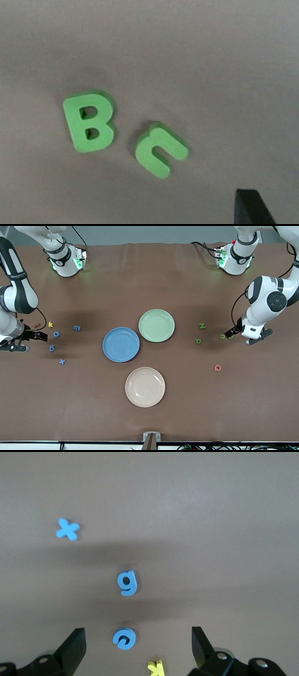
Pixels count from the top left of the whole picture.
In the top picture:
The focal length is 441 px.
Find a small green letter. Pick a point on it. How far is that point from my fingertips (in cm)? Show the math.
Where the fingertips would meet: pixel (105, 213), depth ≈ 16.4 cm
Small green letter: pixel (146, 148), depth ≈ 23.6 cm
Forward = object depth - fingertip depth = 23.6 - 16.4 = 7.2 cm
Right of the fingertips ≈ 1.8 cm
Down from the fingertips ≈ -0.8 cm
Total distance = sqrt(forward^2 + right^2 + down^2) = sqrt(7.2^2 + 1.8^2 + (-0.8)^2) = 7.5 cm
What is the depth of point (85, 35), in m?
0.23
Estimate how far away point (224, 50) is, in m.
0.23
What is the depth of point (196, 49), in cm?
23.0
